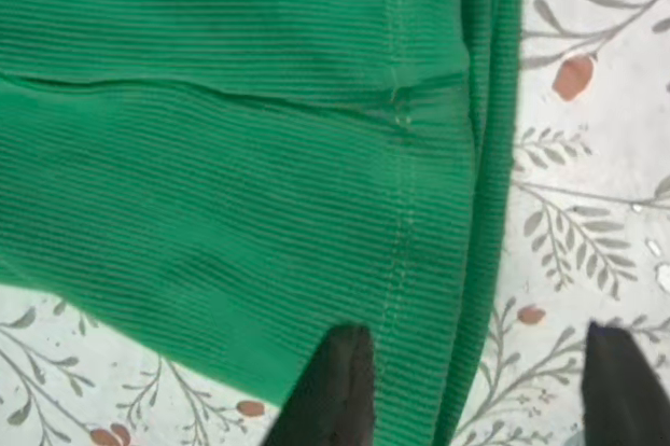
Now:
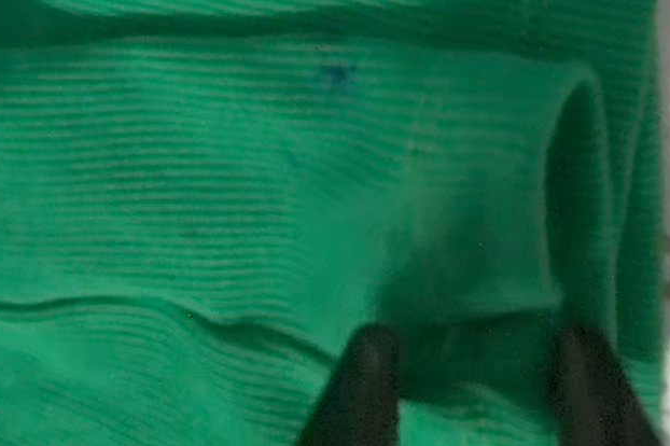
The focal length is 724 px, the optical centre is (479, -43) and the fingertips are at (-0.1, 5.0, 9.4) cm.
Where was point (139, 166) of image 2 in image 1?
out of view
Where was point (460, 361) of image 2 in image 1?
[404, 109]
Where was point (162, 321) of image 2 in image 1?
[181, 96]
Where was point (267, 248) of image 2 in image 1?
[269, 39]
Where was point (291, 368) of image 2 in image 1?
[287, 120]
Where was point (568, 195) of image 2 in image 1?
out of view
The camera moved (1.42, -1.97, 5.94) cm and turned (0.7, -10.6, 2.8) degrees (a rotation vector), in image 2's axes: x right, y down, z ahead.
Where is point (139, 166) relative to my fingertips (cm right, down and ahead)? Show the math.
Match in image 1: out of view, so can't triangulate
Depth by eye ≈ 10.5 cm
Right of the camera ≈ -4.9 cm
Down from the camera ≈ 2.8 cm
From the fingertips = (right, down, depth) − fingertips = (-4.9, 2.8, 10.5) − (-0.1, 5.0, 9.4) = (-4.8, -2.2, 1.1) cm
Would the fingertips close on that exact spot? no
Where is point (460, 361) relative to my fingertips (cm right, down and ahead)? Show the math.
Match in image 1: (404, 109)
Lens distortion: small
With the camera's turn undone = (404, 109) rotated by (-0.7, 10.6, -2.8) degrees = (546, 118)
Disparity in y = 118 − 361 = -243 px
Pixels from centre = 118 − (-43) = 161 px
Depth = (focal length × move down − pixels from centre × move ahead) / disparity = (724 × (-1.97) − 161 × 5.94) / (-243) = (-1426.28 − 956.34) / (-243) = -2382.62 / (-243) = 9.8 cm
Right of the camera ≈ -0.3 cm
Down from the camera ≈ 5.1 cm
From the fingertips = (right, down, depth) − fingertips = (-0.3, 5.1, 9.8) − (-0.1, 5.0, 9.4) = (-0.2, 0.1, 0.4) cm
Would the fingertips close on that exact spot? yes
